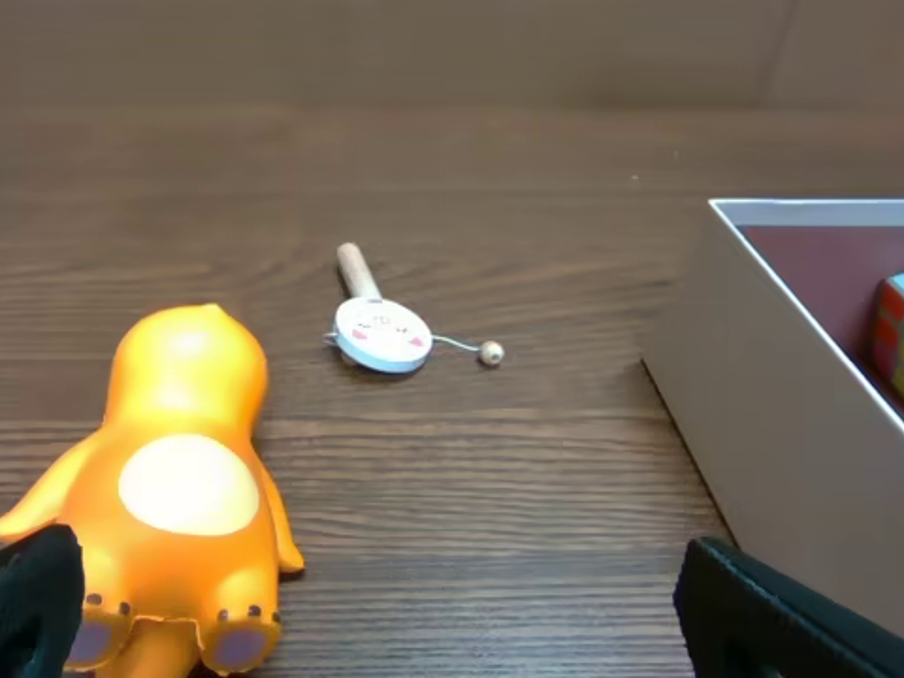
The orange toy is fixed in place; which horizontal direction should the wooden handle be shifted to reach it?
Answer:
Left.
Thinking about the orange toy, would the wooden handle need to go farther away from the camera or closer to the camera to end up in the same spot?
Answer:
Closer.
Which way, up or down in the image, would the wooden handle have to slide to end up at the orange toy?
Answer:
Down.
